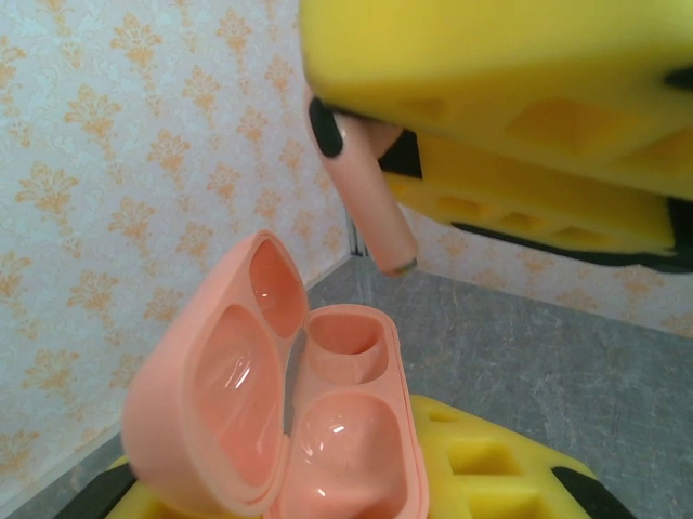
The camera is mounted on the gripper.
Prompt: Estimate depth: the pink earbud near (366, 195). Measure in cm.
Response: I'd say 5.4 cm.

Prompt: Need the closer of the open salmon-pink charging case near (325, 433) and the spot at (663, 320) to the camera.
Response: The nearer one is the open salmon-pink charging case near (325, 433).

Prompt: Does the spot at (611, 215) lie beyond 14 cm of the camera?
Response: No.

Prompt: Compared with the spot at (432, 411), is the spot at (114, 115) closer to the camera?
Response: No.

Prompt: What's nearer the camera in this picture, the spot at (119, 161) or the spot at (619, 452)?
Response: I'd say the spot at (619, 452).

Prompt: Give me the depth of the spot at (463, 176). Measure in cm.
Response: About 6.8 cm from the camera.

Prompt: If you stretched a string from the open salmon-pink charging case near (325, 433) straight to the spot at (119, 161), how long would it be in cm?
Response: It's about 50.8 cm.

